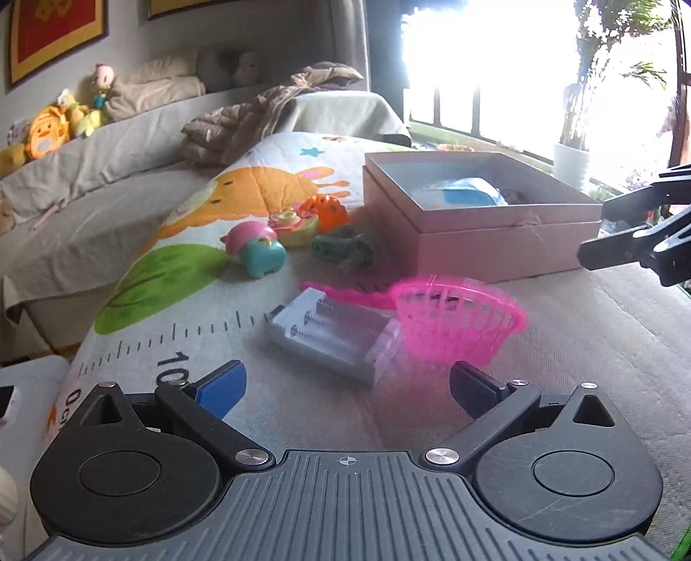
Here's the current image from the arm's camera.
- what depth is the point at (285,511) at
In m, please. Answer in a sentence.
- The range from the camera to the point at (285,511) is 0.044 metres.
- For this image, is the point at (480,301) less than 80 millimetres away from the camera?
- no
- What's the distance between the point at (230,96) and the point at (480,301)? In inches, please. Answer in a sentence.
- The point at (480,301) lies at a distance from the point at (230,96) of about 56.2 inches.
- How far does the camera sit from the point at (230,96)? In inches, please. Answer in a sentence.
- The z-distance from the camera to the point at (230,96) is 46.1 inches.
